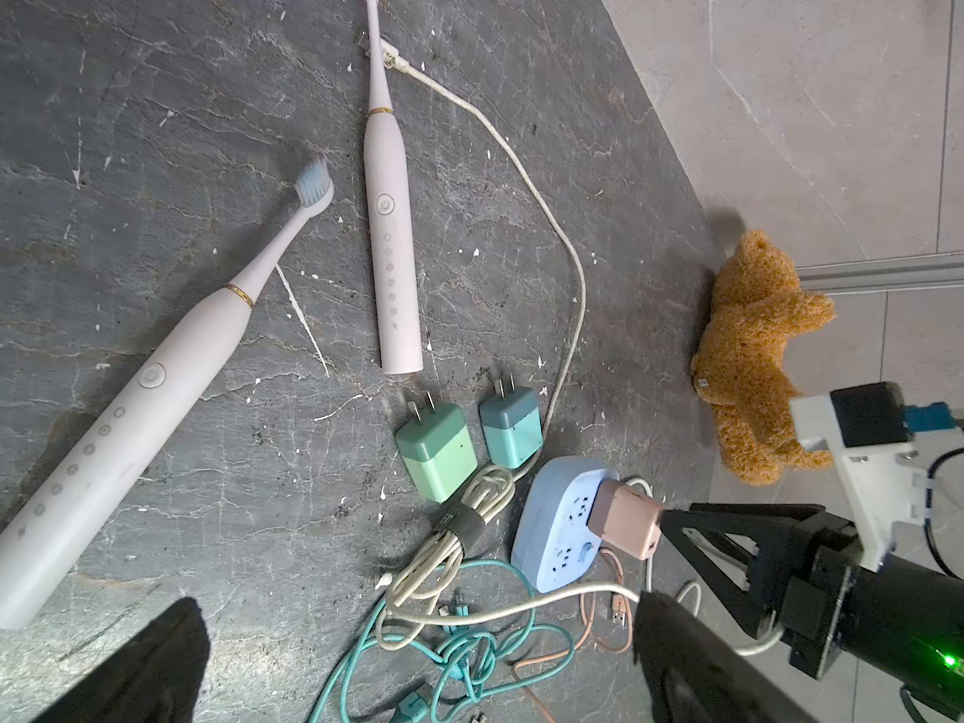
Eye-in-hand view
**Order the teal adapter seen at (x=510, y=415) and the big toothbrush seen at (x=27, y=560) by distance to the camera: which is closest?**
big toothbrush

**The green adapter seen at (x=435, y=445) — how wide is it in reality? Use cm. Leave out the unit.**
4.4

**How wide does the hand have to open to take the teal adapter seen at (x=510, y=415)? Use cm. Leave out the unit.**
4.3

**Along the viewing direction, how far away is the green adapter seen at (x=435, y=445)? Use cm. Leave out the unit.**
26.3

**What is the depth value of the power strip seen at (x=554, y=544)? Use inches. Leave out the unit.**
13.5

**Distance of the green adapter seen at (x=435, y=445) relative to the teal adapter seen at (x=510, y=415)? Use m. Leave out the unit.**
0.073

